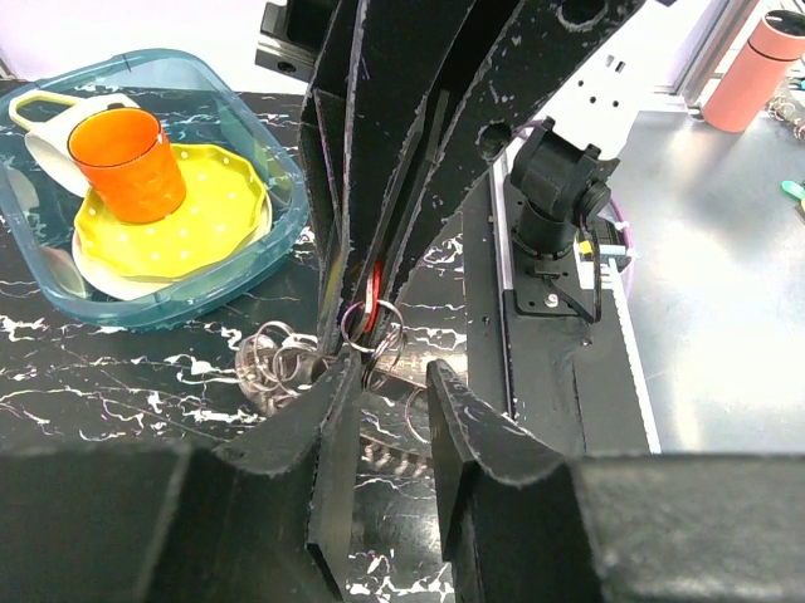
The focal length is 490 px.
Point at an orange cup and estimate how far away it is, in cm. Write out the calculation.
Location: (118, 147)
Endpoints: (102, 112), (153, 221)
Apparent size = √((153 − 102)² + (221 − 112)²) = 120 px
Real size ≈ 11.6 cm
Depth = focal length × real size / apparent size = 490 × 11.6 / 120 = 47.4 cm
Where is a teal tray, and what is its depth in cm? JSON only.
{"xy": [169, 82], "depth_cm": 61.7}
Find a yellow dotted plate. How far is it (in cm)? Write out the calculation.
Location: (216, 216)
Endpoints: (95, 259), (253, 170)
Apparent size = √((253 − 95)² + (259 − 170)²) = 181 px
Real size ≈ 18.7 cm
Depth = focal length × real size / apparent size = 490 × 18.7 / 181 = 50.6 cm
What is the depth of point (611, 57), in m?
0.377
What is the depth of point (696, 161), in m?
0.643
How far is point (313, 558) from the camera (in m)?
0.080
